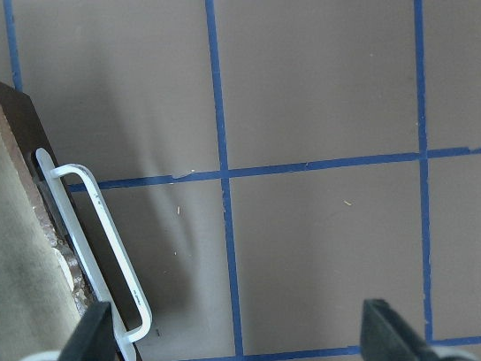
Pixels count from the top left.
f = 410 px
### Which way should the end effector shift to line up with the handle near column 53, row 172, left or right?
Left

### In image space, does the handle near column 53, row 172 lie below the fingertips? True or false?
False

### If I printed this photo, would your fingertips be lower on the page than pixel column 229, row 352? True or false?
False

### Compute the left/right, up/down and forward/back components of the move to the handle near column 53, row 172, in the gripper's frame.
Left by 0.145 meters, up by 0.030 meters, forward by 0.195 meters

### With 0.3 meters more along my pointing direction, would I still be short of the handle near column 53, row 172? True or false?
False

